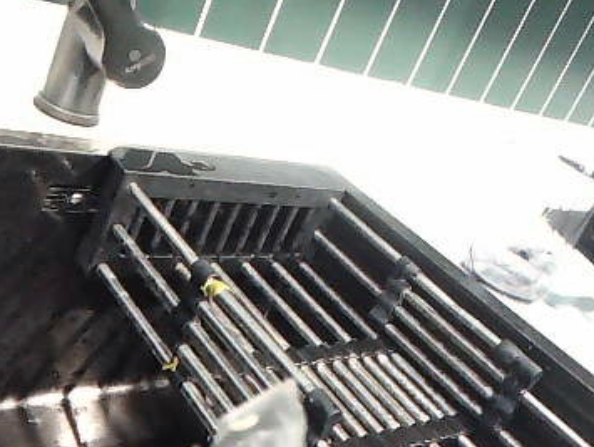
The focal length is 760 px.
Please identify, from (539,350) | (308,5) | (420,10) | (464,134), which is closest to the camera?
(539,350)

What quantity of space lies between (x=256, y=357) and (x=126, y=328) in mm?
188

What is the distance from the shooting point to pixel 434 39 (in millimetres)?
864

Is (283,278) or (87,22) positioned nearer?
(87,22)

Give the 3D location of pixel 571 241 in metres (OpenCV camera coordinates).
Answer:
(0.209, 0.014, 0.587)

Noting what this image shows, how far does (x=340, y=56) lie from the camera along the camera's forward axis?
78.7 cm

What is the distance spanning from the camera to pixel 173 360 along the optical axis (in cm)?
44.1

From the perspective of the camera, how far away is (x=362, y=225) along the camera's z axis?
0.601 metres

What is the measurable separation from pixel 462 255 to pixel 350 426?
0.679 ft

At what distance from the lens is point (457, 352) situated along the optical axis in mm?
539

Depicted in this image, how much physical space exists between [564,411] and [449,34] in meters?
0.509

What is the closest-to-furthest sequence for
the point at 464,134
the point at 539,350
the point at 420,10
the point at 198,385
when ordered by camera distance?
the point at 198,385 → the point at 539,350 → the point at 420,10 → the point at 464,134

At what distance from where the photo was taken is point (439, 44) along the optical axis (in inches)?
34.33

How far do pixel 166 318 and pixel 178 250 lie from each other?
4.5 cm

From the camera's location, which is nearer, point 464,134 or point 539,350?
point 539,350

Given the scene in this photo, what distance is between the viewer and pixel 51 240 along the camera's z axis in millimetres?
500

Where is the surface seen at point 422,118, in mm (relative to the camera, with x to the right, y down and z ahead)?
(150, -126, 909)

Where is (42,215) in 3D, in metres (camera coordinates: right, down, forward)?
(-0.164, -0.005, 0.485)

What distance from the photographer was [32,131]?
477 millimetres

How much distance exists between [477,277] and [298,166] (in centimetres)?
16.7

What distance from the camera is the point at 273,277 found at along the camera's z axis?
1.987 ft

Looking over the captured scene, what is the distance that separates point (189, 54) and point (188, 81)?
1.02 inches

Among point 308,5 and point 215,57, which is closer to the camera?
point 215,57
